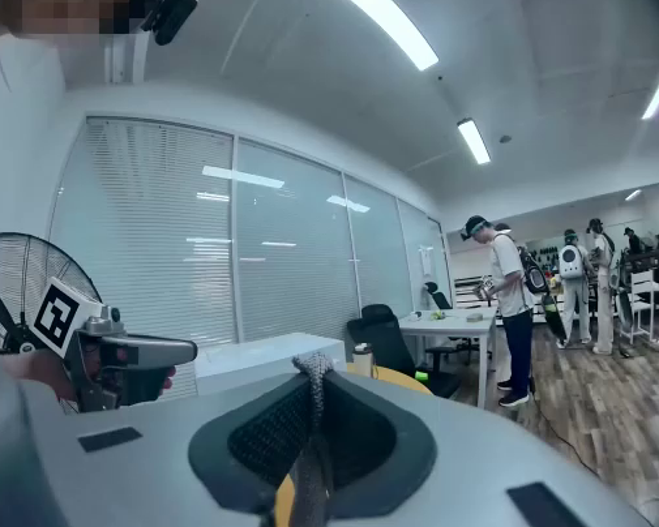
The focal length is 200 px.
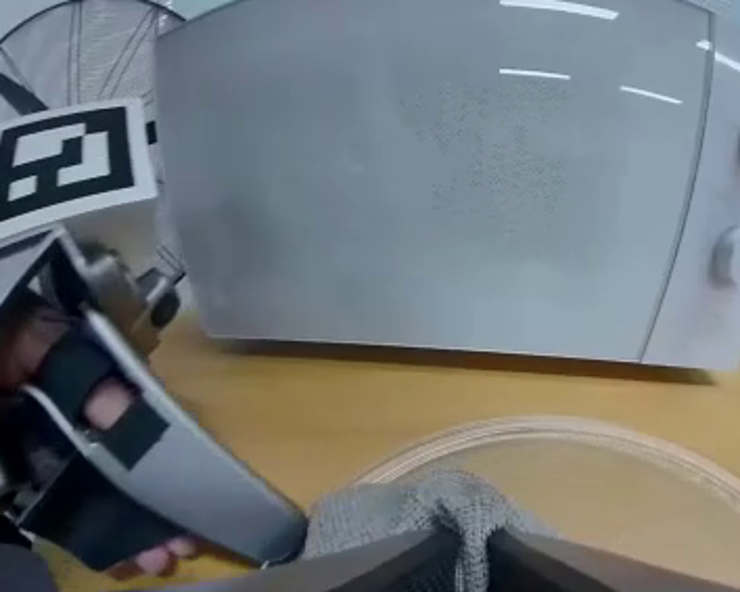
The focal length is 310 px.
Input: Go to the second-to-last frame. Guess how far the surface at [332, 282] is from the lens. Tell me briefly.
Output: Estimated at 5.3 ft.
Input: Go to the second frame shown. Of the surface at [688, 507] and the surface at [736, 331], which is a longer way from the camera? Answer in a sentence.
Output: The surface at [736, 331] is further.
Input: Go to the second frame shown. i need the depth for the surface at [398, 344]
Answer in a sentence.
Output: The surface at [398, 344] sits about 0.8 ft away.
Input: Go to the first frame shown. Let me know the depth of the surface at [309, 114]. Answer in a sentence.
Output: I'd estimate 6.2 ft.
